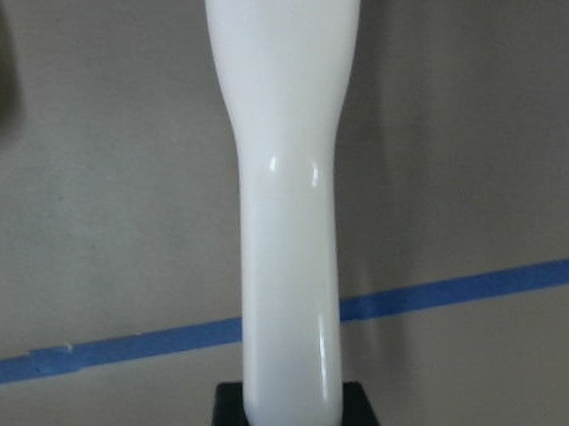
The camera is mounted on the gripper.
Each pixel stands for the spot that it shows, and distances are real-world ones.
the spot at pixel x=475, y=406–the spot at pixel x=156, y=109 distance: 167 millimetres
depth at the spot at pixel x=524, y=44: 200 millimetres
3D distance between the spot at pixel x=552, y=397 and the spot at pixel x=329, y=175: 153 millimetres
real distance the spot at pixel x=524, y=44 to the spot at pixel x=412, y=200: 65 millimetres
